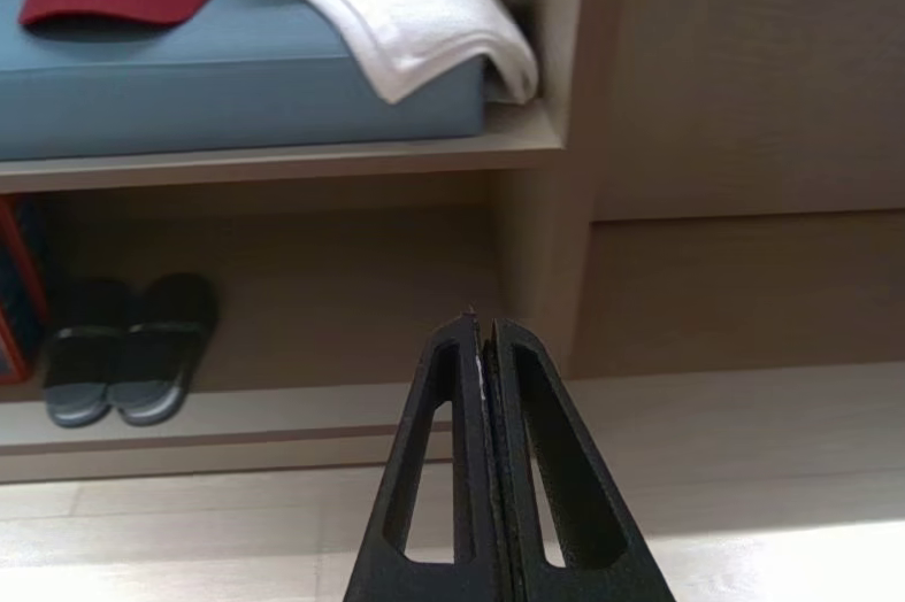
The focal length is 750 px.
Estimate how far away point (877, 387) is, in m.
1.037
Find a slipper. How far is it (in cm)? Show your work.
Pixel: (170, 331)
Edge pixels: (127, 334), (198, 363)
Size in the image = √((198 - 127)² + (363 - 334)²) = 77 px
Actual size ≈ 10.3 cm
Distance = focal length × actual size / size in the image = 750 × 10.3 / 77 = 100.3 cm
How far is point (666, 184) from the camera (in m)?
1.292
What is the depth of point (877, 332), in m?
1.117
